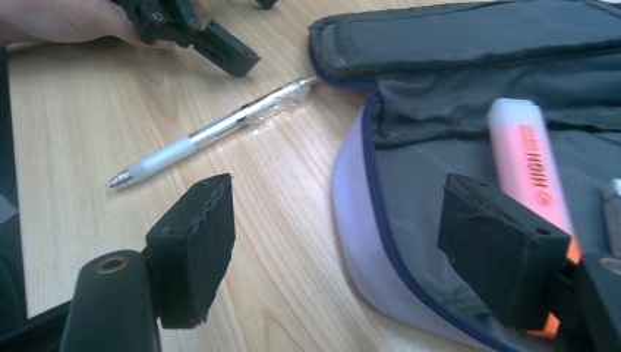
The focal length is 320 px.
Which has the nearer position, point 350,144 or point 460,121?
point 350,144

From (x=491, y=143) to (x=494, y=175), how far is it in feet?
0.073

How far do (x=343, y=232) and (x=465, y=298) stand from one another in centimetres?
6.0

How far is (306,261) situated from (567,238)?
0.111 metres

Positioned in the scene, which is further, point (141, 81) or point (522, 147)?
point (141, 81)

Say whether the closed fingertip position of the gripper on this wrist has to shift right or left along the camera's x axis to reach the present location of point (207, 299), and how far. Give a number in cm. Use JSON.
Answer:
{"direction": "left", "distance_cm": 3.3}

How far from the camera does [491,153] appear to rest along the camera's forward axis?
0.180 metres

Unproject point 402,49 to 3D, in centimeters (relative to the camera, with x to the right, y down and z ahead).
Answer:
(5.7, -7.8, 19.7)

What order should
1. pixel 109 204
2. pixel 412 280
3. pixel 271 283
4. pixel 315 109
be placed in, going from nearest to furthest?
1. pixel 412 280
2. pixel 271 283
3. pixel 109 204
4. pixel 315 109

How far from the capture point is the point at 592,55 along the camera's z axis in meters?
0.182

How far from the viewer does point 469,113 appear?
192 millimetres

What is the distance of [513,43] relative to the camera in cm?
18.7

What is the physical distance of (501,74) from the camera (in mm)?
188

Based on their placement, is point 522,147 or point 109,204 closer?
point 522,147

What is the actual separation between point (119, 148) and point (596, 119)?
293mm

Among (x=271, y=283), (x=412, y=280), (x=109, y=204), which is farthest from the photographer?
(x=109, y=204)

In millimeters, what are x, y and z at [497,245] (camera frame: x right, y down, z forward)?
(44, 17, 75)

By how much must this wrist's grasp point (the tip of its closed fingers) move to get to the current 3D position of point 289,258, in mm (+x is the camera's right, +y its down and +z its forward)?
(-19, 35, 46)

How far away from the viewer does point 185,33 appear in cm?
19.1

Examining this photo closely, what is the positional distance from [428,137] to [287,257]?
103 mm

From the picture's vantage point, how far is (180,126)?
0.207 meters

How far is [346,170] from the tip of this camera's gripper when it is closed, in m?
0.049

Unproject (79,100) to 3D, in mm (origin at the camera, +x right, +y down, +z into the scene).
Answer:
(-163, -53, 223)

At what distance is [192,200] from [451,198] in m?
0.072

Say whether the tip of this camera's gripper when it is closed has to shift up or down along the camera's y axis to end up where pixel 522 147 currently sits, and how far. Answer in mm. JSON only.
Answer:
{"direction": "up", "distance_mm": 21}

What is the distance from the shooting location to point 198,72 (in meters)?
0.235

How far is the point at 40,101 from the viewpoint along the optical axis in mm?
224
